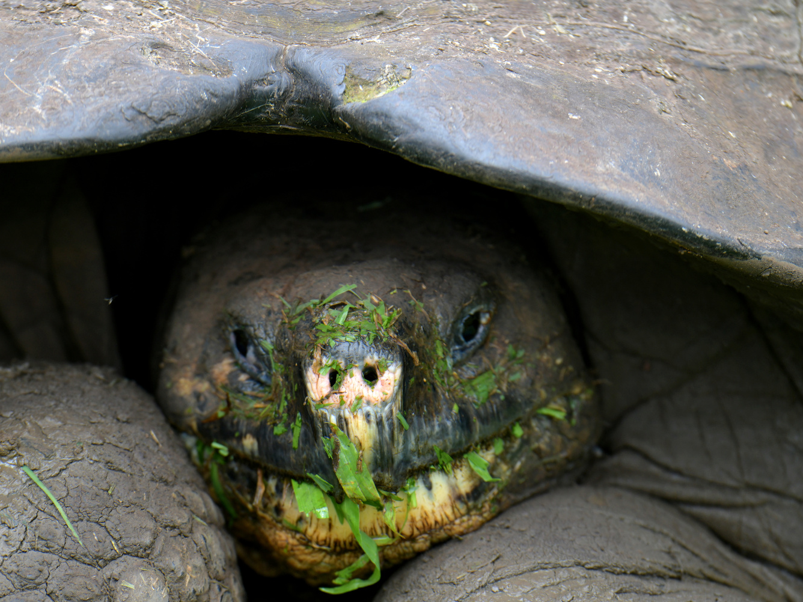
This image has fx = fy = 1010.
Q1. Judging from the image, how far is the green leaf fragment near (368, 551) from the green grass blade near (53, 501)?
A1. Around 94 mm, point to point.

Q2. What depth would a depth sensor at the camera report for the green grass blade near (53, 501)?
A2. Depth: 281 mm.

